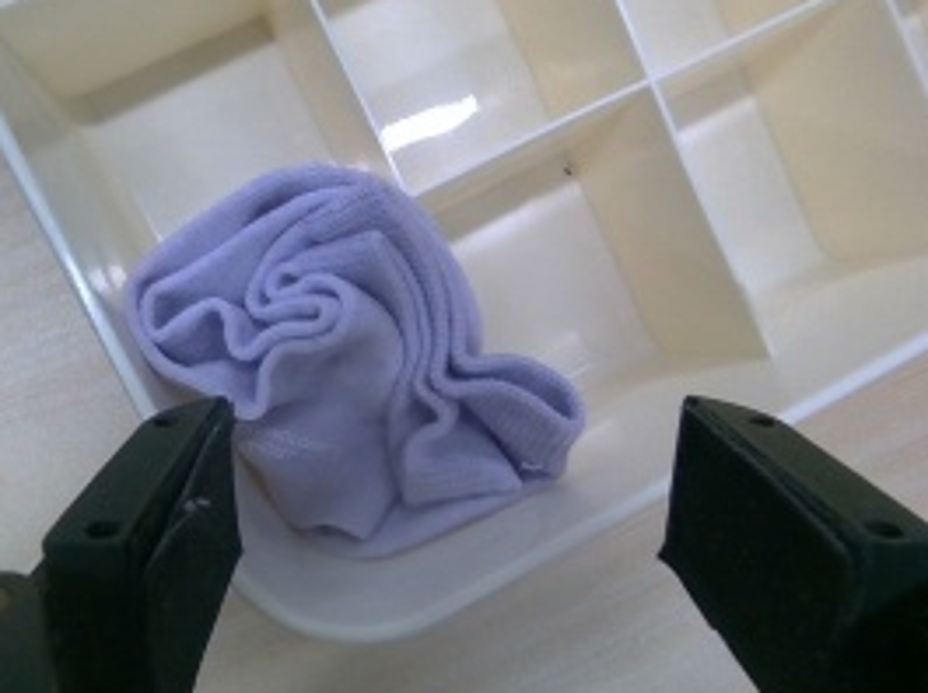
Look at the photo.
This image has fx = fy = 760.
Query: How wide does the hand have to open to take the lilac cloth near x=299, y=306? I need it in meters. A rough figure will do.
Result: I'd put it at 0.05 meters.
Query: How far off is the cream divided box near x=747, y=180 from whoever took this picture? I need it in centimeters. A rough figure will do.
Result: Close to 21 centimeters.
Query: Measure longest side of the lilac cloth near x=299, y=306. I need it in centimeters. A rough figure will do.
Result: Roughly 7 centimeters at its longest.
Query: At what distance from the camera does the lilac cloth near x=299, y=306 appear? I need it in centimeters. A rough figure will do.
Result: The lilac cloth near x=299, y=306 sits about 13 centimeters away.
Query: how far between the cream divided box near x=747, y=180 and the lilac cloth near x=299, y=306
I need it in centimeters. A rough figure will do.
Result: I'd say 15 centimeters.
